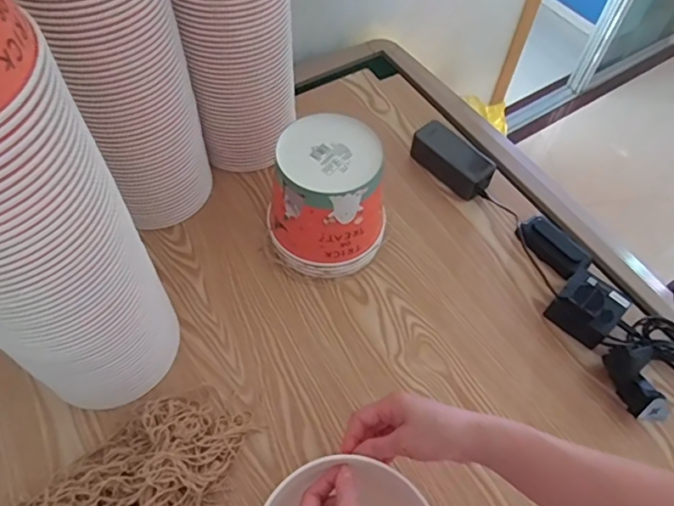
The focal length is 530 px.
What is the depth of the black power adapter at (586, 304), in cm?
70.3
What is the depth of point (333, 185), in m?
0.636
